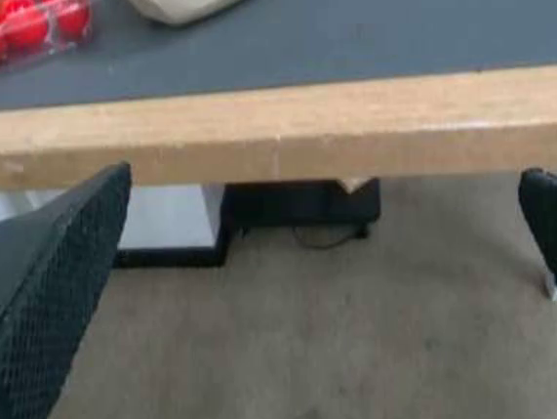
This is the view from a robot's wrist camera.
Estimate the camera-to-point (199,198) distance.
Roughly 115.5 centimetres
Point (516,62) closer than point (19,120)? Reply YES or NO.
YES
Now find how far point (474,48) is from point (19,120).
Roughly 26.5 centimetres
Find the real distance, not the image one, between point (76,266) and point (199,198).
Roughly 107.5 centimetres
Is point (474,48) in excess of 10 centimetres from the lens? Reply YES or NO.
YES
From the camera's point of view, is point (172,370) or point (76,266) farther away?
Point (172,370)
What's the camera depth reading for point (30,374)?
Roughly 7.8 centimetres
